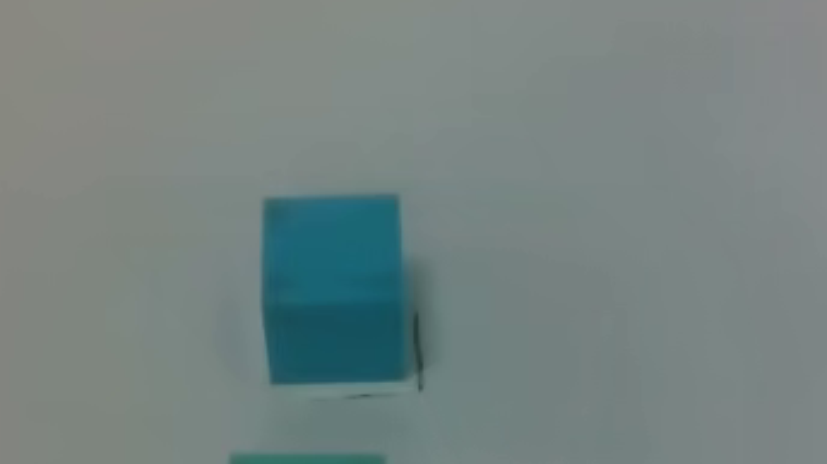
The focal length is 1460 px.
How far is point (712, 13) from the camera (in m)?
0.553
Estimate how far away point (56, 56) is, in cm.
52.8
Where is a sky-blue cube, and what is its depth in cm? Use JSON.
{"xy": [335, 292], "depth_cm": 40.8}
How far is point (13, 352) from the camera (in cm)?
44.5
